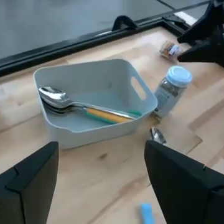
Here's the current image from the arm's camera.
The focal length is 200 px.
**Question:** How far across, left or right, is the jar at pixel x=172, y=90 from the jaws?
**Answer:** About 151 mm to the right.

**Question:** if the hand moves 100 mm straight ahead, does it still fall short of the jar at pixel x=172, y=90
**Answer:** yes

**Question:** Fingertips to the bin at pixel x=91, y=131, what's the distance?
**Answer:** 217 mm, roughly.

